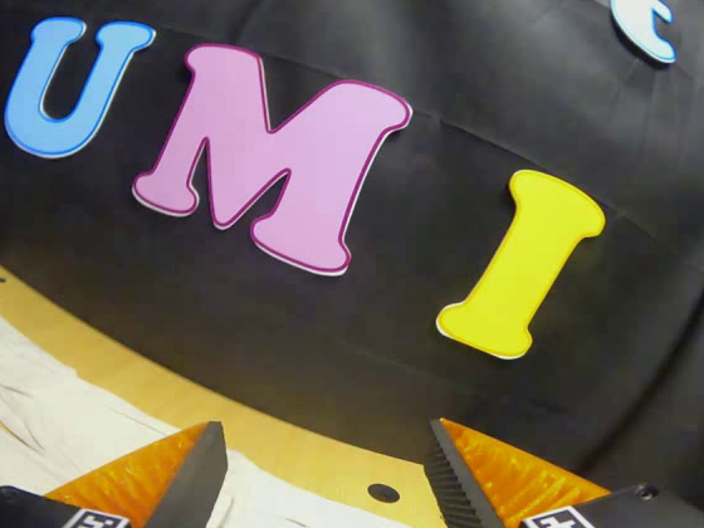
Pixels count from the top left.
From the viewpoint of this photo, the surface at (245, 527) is 351 mm away.
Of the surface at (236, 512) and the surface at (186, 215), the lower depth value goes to the surface at (236, 512).
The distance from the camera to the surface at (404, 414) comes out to 611 mm.
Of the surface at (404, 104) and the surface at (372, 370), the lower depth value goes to the surface at (404, 104).
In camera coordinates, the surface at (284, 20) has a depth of 466 mm.
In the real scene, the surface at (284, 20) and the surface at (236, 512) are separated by 722 mm, point to point.
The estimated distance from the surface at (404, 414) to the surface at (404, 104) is 525 mm.
